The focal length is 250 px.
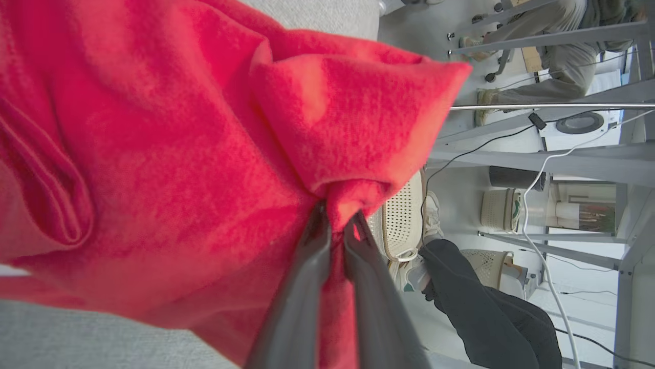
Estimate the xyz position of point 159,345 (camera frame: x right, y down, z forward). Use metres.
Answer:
(-0.107, 0.103, 0.156)

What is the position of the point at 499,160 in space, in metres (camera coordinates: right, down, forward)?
(0.520, -0.068, 0.747)

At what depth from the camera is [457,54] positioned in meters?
1.312

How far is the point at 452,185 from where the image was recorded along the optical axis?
4.827 ft

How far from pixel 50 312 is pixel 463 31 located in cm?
173.9

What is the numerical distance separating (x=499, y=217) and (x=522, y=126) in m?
1.053

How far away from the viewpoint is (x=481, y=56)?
147.6 centimetres

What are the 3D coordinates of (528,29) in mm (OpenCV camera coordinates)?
(936, -708, 1116)

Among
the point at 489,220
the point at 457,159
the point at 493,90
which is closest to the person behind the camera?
the point at 457,159

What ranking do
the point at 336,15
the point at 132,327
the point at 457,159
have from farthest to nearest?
the point at 457,159, the point at 336,15, the point at 132,327

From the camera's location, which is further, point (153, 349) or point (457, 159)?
point (457, 159)

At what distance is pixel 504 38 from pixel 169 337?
5.393 feet

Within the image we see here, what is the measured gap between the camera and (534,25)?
1.092 m

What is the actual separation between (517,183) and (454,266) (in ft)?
4.410

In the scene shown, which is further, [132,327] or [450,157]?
[450,157]

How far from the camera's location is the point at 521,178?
1.702 metres

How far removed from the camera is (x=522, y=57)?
6.579 ft

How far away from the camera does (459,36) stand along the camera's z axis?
136.1 cm

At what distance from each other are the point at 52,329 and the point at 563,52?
1.951 meters

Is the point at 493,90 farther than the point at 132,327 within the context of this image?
Yes

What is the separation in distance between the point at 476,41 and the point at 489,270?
122.7cm

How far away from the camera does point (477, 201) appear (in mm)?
1728

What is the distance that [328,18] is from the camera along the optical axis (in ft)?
0.773
